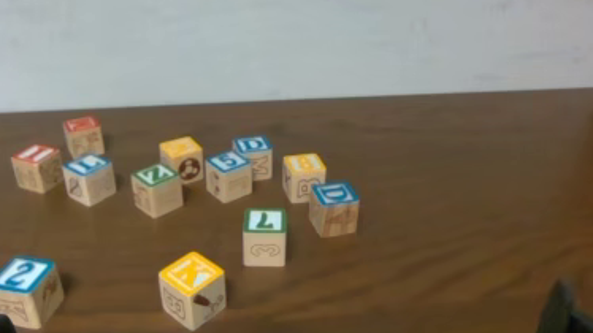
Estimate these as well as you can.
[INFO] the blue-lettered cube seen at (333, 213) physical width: 3.8 cm.
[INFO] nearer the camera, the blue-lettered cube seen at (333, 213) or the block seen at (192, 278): The block.
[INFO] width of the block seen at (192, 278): 4.4 cm.
